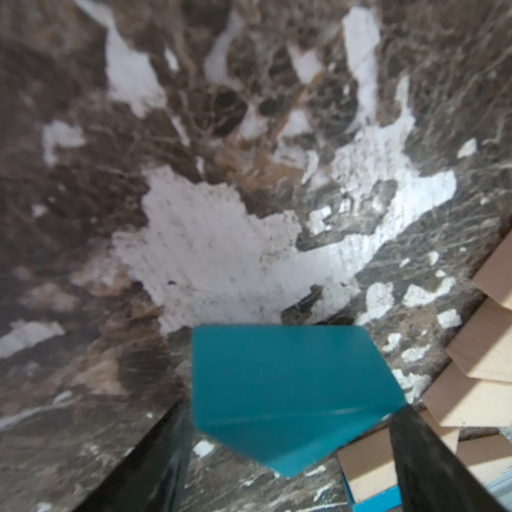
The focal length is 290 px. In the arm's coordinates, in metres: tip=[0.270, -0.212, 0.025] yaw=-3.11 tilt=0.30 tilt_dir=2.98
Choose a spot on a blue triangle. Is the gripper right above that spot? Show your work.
Blue triangle: at (286, 382)
Going straight down, the gripper lands at: (292, 418)
Gap right in the image ≈ -0.003 m
Gap up in the image ≈ 0.028 m
Image right, in the arm's axes = (cos(yaw), sin(yaw)) = (cos(-3.11), sin(-3.11)) = (-1.000, -0.032)
Image up, in the arm's axes = (-sin(yaw), cos(yaw)) = (0.032, -1.000)
Move = gap right × image right + gap up × image up = -0.003 × (-1.000, -0.032) + 0.028 × (0.032, -1.000) = (0.004, -0.028) m
Goal = tip + move = (0.270, -0.212) + (0.004, -0.028) = (0.274, -0.240) m
Length of the move = √(0.004² + (-0.028)²) = 0.028 m
Lined up (within 0.02 m)? 0.028 ≥ 0.02, so no
